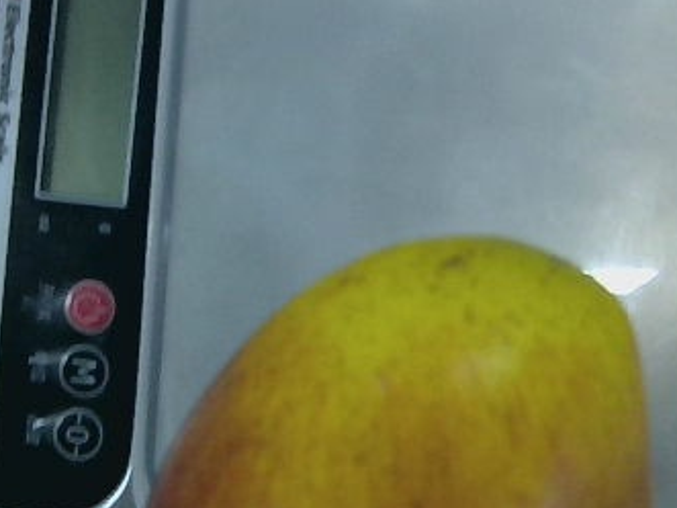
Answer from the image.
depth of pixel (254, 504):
10.3 centimeters.
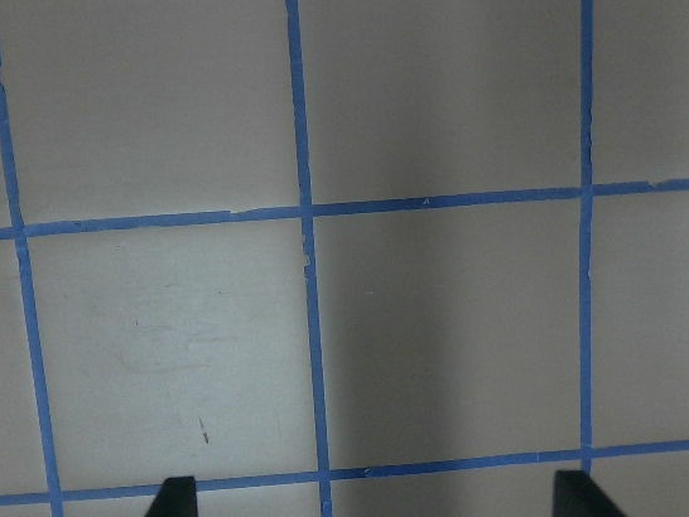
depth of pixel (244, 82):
47.9 centimeters.
